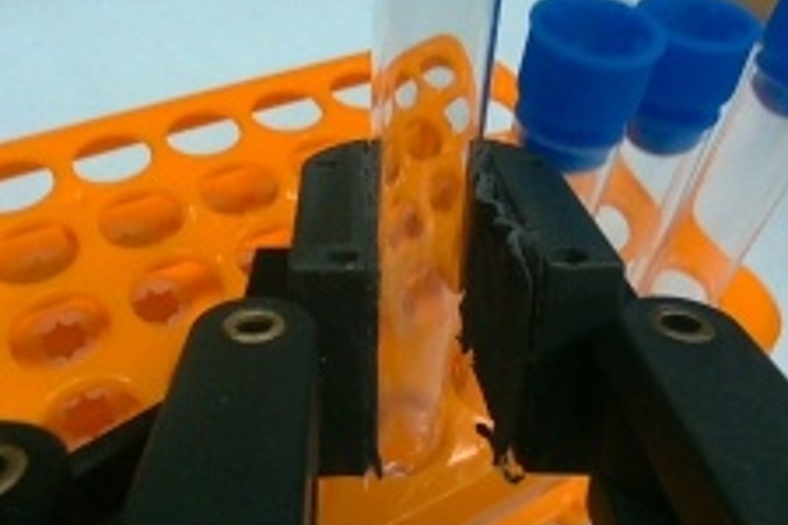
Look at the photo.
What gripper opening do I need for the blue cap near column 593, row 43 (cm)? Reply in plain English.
The real width of the blue cap near column 593, row 43 is roughly 1.5 centimeters.
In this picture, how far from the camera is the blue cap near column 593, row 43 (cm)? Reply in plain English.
The camera is separated from the blue cap near column 593, row 43 by 9.2 centimeters.
